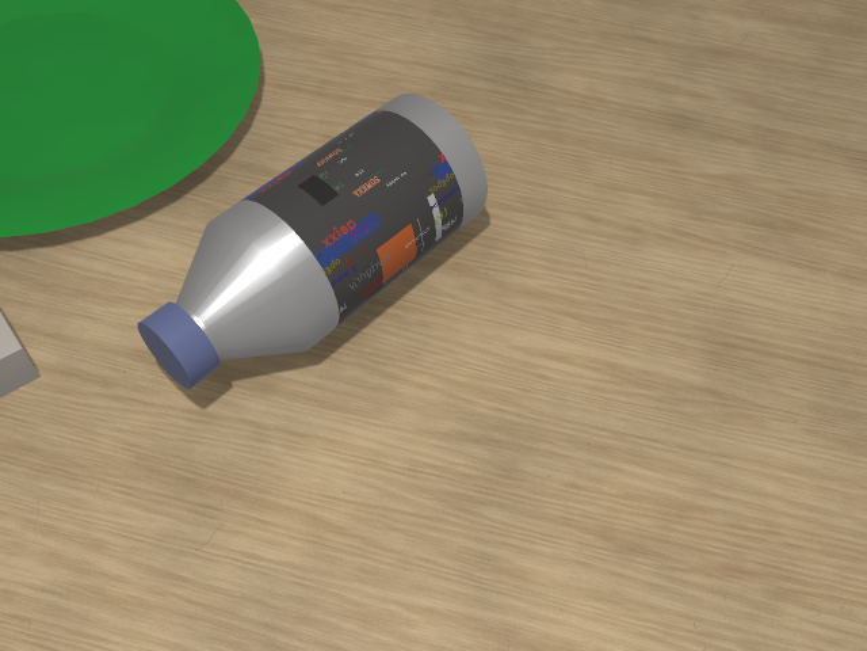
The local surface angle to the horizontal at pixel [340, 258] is 51°.
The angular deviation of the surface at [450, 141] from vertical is 59°.
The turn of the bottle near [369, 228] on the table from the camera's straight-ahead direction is 40°.
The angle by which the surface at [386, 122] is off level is 14°.
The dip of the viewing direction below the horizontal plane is 55°.
